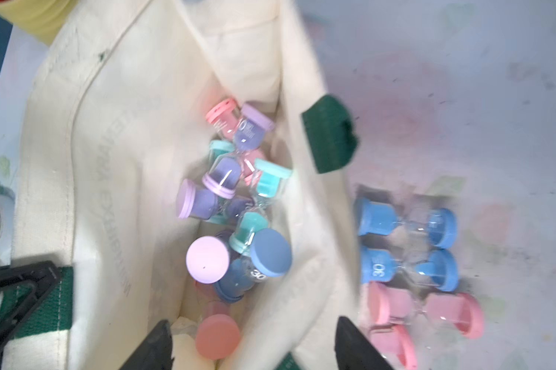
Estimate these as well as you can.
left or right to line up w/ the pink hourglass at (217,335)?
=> To bring the tool in line with the pink hourglass at (217,335), nudge it left.
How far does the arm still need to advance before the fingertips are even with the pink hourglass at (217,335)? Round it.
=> Only counting the approach direction, the pink hourglass at (217,335) is forward of the fingertip plane by 0.10 metres.
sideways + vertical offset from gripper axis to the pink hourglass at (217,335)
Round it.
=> In the tool frame, pointing the fingers straight at the pink hourglass at (217,335) calls for a shift of 0.03 metres left and 0.15 metres down.
